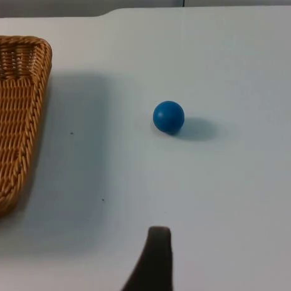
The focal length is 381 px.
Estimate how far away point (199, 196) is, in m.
0.46
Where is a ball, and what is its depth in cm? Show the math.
Location: (169, 117)
Edges: (153, 112), (184, 122)
Size in pixels = √((184 − 153)² + (122 − 112)²) = 33 px
Actual size ≈ 4.3 cm
Distance = focal length × actual size ÷ size in pixels = 381 × 4.3 ÷ 33 = 49.6 cm
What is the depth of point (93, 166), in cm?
49.1
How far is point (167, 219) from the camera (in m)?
0.44
